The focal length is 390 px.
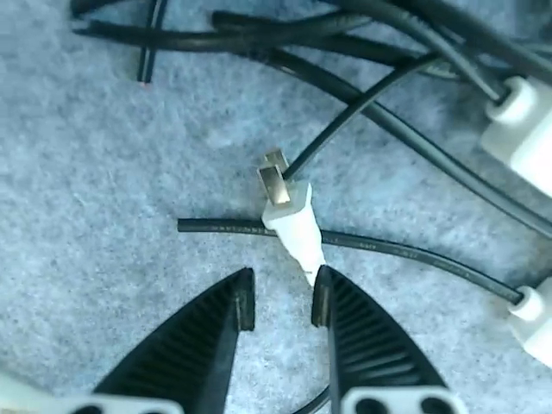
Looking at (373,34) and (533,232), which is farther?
(533,232)

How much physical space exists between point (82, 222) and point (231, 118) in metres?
0.071

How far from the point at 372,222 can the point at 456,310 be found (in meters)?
0.058

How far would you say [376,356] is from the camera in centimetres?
8.8

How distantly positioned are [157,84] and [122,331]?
11.0 centimetres

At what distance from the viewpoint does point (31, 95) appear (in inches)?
5.02

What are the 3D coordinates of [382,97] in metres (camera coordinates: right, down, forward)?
(0.033, -0.036, 0.129)

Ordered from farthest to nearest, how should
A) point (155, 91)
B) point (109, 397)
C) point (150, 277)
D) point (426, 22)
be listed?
point (150, 277)
point (155, 91)
point (426, 22)
point (109, 397)

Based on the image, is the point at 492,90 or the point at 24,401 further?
the point at 24,401

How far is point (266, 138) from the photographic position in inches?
5.33

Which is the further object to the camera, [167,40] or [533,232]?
[533,232]

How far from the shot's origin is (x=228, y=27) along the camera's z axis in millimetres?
115

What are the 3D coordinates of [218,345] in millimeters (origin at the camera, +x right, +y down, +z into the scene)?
(-16, 33, 94)

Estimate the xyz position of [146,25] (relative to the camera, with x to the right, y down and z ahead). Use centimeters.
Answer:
(-4.1, -5.5, 11.8)

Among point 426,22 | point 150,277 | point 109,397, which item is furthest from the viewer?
point 150,277

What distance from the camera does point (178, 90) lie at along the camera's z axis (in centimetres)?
12.8

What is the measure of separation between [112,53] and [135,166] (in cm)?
3.8

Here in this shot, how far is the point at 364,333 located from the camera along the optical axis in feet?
0.313

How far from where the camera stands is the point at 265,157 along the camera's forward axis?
5.43 inches

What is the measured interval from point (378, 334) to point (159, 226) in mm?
92

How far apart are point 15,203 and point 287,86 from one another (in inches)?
4.31

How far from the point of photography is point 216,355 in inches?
3.58

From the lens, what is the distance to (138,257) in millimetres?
156
